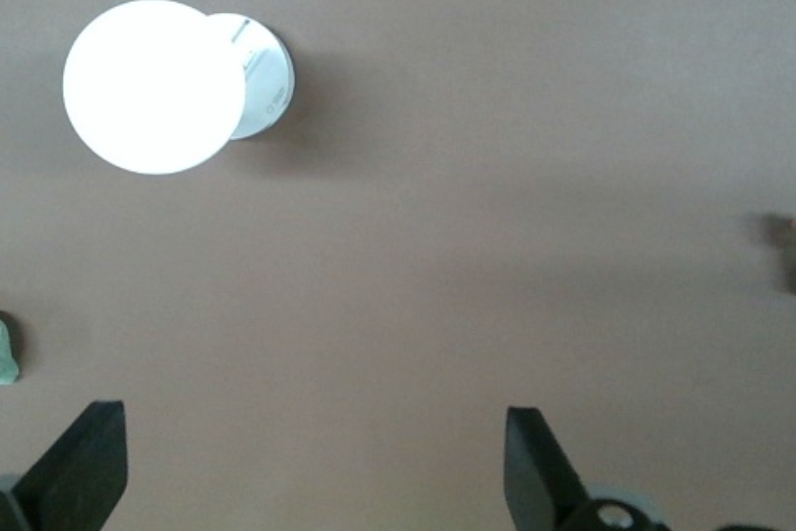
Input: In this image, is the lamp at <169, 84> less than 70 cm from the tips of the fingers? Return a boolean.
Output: true
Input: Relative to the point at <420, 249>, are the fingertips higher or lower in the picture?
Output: lower
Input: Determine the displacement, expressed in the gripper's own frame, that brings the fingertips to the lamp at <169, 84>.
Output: left by 11.2 cm, then up by 11.5 cm, then forward by 26.4 cm
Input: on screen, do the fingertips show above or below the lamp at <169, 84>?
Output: below
